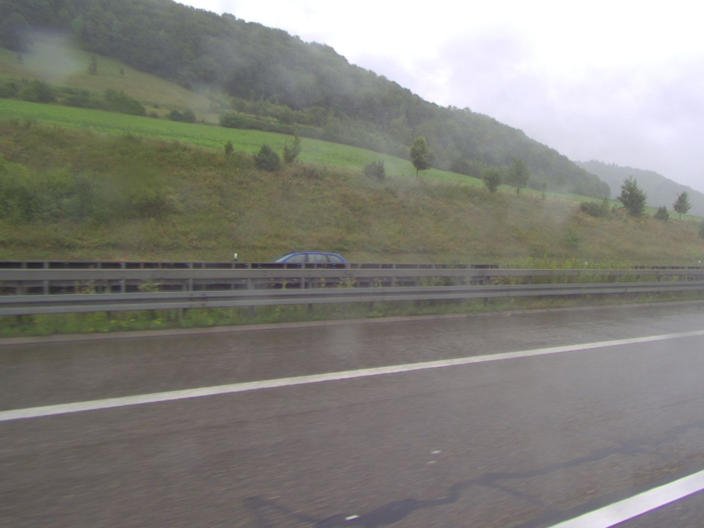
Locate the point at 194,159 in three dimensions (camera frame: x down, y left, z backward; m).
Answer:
(-8.54, 13.36, -43.42)

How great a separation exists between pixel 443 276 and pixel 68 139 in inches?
1483

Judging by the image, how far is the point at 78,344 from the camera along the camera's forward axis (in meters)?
9.03

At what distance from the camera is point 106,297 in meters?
9.28

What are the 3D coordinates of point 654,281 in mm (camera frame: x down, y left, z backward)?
(587, -10689, -16871)

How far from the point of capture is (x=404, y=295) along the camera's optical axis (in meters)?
12.1

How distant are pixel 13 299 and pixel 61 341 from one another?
0.98m

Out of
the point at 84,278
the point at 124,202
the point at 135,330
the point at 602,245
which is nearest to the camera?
the point at 135,330

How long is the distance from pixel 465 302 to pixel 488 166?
164ft

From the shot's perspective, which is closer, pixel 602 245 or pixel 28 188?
pixel 28 188

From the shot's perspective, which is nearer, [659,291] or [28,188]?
[659,291]

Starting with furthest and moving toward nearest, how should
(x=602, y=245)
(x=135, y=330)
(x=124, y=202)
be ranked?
(x=602, y=245) → (x=124, y=202) → (x=135, y=330)

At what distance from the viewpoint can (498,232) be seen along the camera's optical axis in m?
47.6

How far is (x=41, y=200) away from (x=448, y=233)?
2981cm

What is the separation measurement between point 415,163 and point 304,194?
1760 cm

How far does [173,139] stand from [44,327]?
3982 cm

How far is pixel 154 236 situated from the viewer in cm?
3102

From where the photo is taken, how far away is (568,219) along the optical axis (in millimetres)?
58800

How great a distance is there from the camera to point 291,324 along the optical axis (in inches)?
423

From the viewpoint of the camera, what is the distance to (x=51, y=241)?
28.6m

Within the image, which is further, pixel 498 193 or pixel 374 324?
pixel 498 193

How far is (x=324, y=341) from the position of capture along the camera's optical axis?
37.0 feet

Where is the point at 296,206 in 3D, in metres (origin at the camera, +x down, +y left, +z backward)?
(-4.43, 4.42, -40.35)
